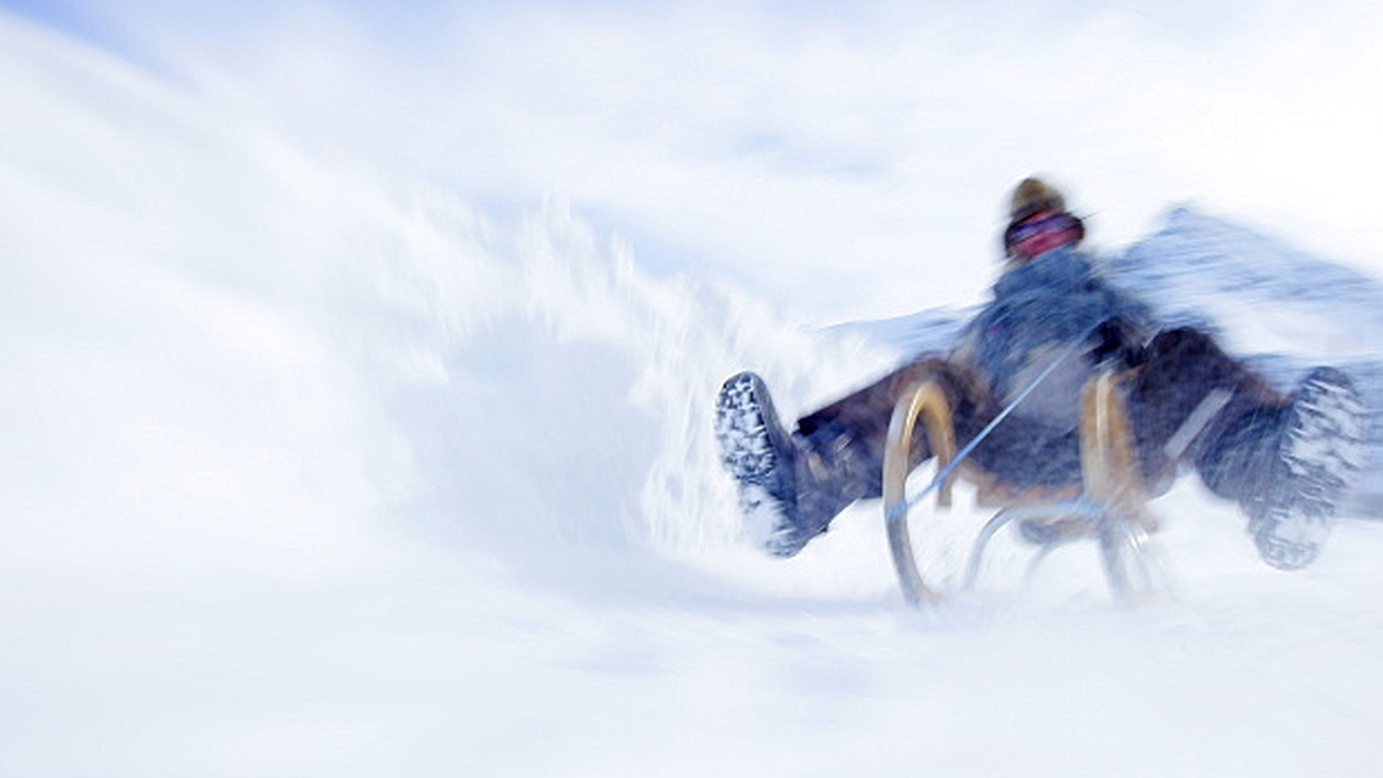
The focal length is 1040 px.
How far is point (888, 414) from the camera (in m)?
1.780
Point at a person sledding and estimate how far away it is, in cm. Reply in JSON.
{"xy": [1042, 405], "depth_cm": 174.1}
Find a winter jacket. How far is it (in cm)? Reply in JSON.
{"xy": [1051, 338], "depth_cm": 172.8}
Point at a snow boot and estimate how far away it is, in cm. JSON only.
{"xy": [1310, 470], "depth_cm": 154.7}
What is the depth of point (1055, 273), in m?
1.750
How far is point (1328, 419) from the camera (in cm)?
155.9
